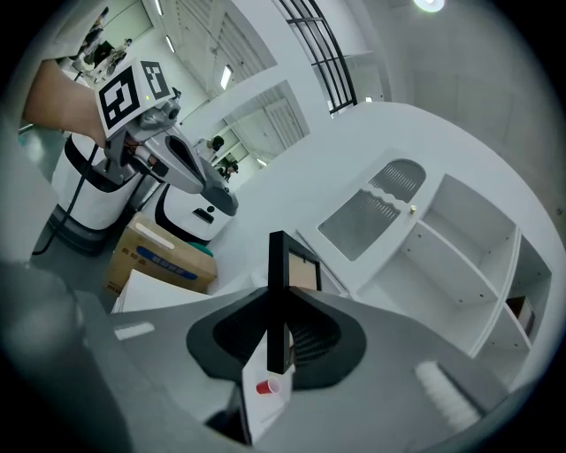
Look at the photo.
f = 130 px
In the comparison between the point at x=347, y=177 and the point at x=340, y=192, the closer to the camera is the point at x=340, y=192.
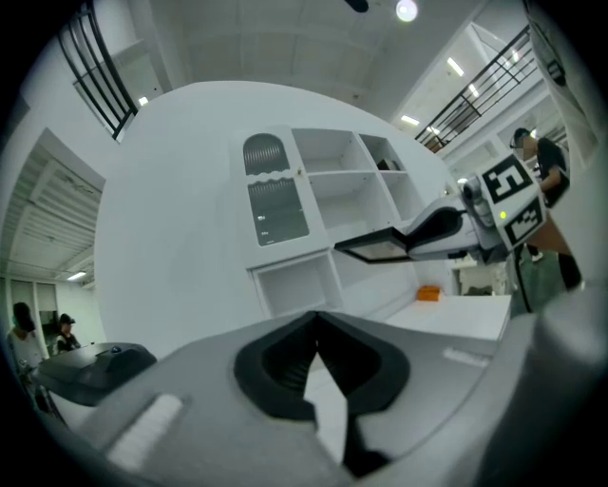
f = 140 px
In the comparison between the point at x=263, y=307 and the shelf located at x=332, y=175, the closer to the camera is the point at x=263, y=307.
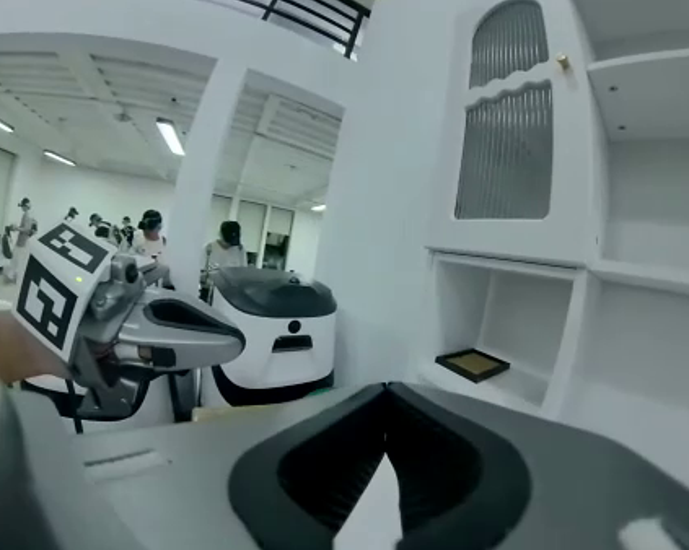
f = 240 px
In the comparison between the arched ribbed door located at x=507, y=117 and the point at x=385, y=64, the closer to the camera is the arched ribbed door located at x=507, y=117.
